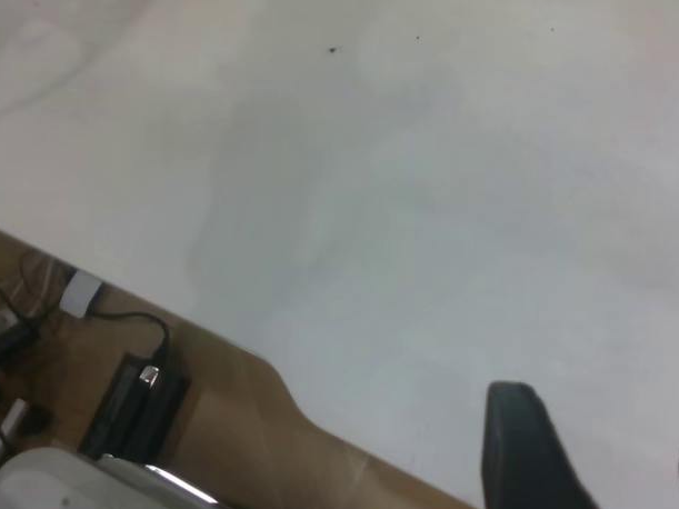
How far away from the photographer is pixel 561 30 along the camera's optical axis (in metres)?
0.533

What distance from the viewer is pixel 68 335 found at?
1.470m

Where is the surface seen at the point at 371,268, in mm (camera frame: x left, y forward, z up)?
(-23, 487, -10)

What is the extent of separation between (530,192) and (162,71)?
1.021 ft

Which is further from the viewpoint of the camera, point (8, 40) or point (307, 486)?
point (307, 486)

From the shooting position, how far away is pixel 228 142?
0.534m

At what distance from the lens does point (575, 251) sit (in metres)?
0.474

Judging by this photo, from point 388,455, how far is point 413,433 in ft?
0.071

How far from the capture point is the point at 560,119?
0.508m

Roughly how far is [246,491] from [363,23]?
102.4 centimetres

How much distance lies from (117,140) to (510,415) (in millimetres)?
497

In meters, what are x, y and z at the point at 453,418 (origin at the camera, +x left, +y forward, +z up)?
(-0.075, 0.446, -0.108)

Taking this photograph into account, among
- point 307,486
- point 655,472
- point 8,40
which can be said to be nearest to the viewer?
point 655,472

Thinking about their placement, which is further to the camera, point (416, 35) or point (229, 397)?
point (229, 397)

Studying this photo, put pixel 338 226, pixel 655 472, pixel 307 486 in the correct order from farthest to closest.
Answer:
pixel 307 486
pixel 338 226
pixel 655 472

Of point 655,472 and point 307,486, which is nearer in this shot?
point 655,472

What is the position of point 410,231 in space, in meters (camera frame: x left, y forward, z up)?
(-0.052, 0.493, 0.017)

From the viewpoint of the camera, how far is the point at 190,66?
561 mm

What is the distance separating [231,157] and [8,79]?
0.214m

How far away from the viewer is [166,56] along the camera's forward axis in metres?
0.567

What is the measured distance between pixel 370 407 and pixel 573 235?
0.186 meters

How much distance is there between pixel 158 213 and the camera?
52.0cm

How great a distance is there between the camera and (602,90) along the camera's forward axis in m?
0.512
